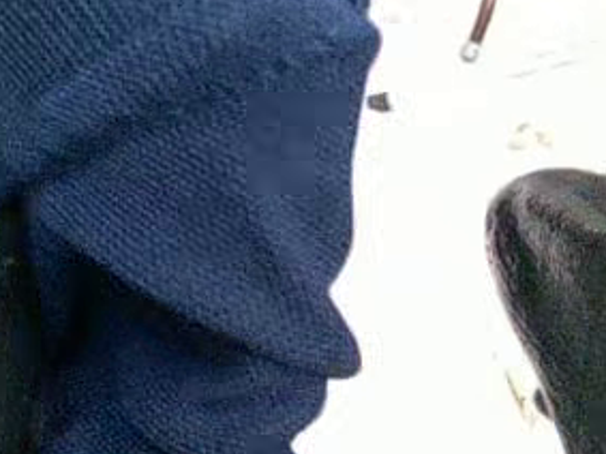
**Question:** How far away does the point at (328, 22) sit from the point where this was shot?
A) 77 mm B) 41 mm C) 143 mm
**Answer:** A) 77 mm

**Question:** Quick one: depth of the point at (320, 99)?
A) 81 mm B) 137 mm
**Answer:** A) 81 mm

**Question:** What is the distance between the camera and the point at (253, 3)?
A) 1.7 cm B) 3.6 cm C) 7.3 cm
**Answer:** C) 7.3 cm

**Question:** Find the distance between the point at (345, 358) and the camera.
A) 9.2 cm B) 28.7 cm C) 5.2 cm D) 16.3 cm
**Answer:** A) 9.2 cm

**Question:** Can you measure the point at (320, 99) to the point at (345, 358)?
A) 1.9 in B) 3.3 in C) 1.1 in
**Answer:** C) 1.1 in

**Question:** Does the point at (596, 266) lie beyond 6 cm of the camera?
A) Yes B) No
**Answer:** A) Yes

